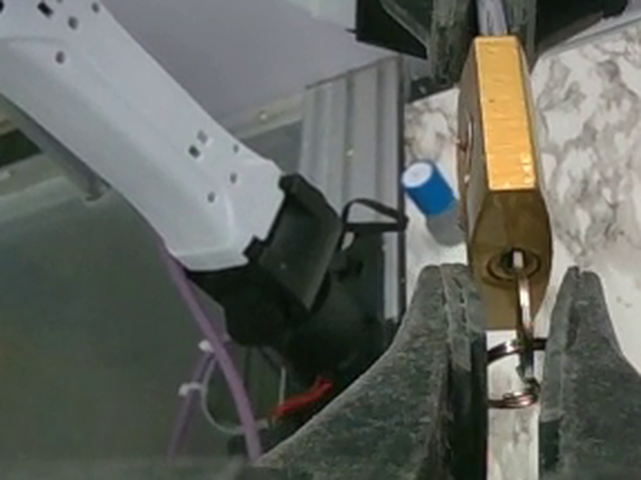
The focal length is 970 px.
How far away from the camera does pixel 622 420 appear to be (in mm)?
85

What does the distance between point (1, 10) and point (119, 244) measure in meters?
0.450

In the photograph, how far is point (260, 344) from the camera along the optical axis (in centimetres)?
63.9

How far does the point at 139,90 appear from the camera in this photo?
1.700 feet

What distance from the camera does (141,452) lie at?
0.735m

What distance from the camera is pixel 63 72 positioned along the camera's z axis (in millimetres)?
489

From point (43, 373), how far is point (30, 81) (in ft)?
1.313

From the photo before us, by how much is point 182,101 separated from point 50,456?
35.4 centimetres

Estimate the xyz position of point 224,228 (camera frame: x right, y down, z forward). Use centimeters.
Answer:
(-4.9, -0.7, 56.2)

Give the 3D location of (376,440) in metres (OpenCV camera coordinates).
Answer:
(0.005, 0.017, 0.087)

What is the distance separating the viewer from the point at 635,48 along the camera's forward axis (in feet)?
2.393

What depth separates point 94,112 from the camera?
507 millimetres

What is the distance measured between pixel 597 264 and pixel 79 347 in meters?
0.427

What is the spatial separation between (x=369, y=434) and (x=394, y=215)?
2.103 ft

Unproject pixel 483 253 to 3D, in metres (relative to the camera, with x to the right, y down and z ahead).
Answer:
(0.023, 0.002, 0.136)

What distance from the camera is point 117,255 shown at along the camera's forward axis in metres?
0.891

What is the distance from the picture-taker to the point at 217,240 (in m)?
0.566

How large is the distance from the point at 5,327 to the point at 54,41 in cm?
47.3
